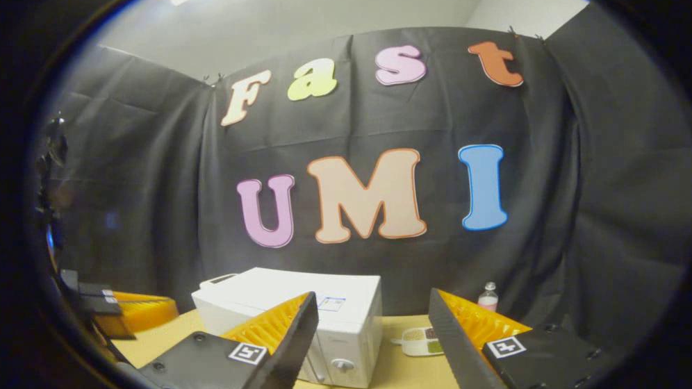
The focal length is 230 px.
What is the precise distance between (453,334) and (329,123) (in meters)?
0.77

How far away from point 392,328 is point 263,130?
955 millimetres

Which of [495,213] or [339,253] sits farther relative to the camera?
[339,253]

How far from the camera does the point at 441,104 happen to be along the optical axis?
0.63 metres

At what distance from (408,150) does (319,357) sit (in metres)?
0.67

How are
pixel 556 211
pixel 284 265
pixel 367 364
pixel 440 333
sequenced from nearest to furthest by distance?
pixel 440 333, pixel 367 364, pixel 556 211, pixel 284 265

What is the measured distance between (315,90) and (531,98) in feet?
2.71

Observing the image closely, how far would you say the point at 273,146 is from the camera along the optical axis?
81.2 cm

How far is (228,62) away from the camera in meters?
1.02

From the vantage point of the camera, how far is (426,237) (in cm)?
64.2

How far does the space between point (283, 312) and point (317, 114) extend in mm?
771

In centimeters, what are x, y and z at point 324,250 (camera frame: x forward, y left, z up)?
(73.8, 7.8, -21.7)

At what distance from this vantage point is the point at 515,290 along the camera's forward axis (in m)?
0.55

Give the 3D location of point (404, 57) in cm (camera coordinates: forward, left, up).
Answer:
(67.7, -20.5, 60.3)

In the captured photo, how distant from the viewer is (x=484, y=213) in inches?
23.23

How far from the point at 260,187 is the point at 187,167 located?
485mm

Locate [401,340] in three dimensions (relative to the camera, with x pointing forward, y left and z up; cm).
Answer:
(50.5, -15.1, -48.7)

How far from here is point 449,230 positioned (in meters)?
0.62

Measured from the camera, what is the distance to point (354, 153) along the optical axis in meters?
0.71

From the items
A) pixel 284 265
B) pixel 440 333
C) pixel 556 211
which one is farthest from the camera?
pixel 284 265

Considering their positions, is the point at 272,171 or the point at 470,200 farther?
the point at 272,171

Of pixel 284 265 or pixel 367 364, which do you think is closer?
pixel 367 364

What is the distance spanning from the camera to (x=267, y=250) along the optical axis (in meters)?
0.81
